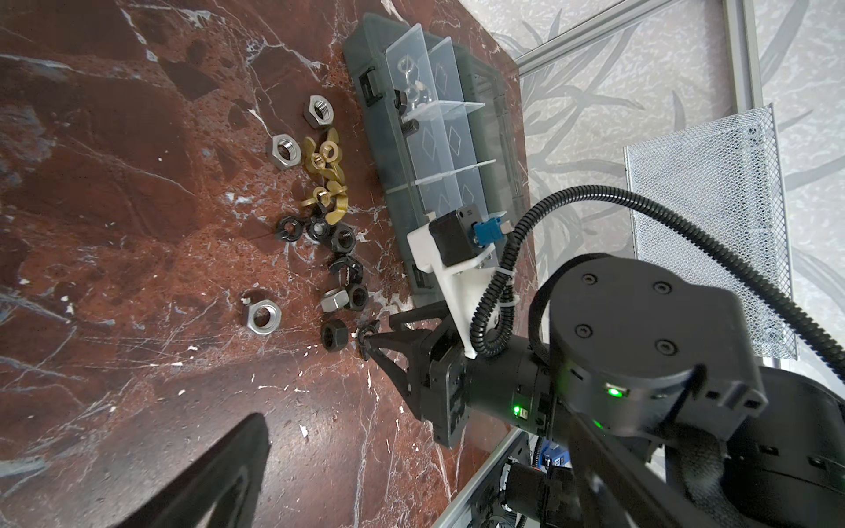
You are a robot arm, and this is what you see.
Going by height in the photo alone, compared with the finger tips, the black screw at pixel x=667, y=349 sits higher.
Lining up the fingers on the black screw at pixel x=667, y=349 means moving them 9.6 centimeters to the right and 0.9 centimeters up.
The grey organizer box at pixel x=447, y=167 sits 29.4 centimeters from the gripper's fingertips.
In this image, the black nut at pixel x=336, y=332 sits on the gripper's left.
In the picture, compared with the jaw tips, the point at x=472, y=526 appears lower.
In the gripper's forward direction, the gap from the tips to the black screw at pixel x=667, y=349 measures 2.5 centimeters.
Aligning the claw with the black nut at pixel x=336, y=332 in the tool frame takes 6.9 centimeters to the left and 7.5 centimeters down.
